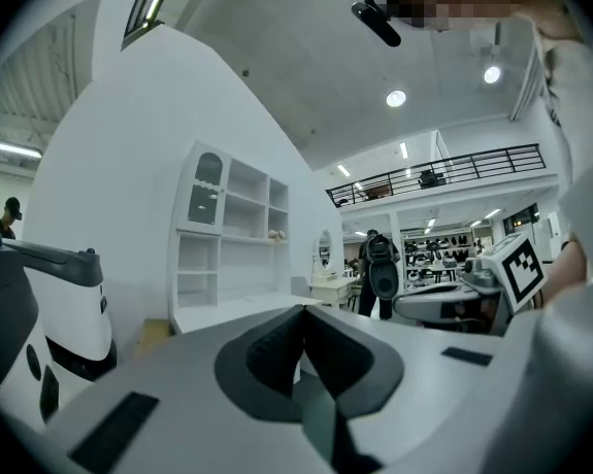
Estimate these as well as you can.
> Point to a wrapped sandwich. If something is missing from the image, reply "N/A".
N/A
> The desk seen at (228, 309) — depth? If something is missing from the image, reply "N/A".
roughly 0.96 m
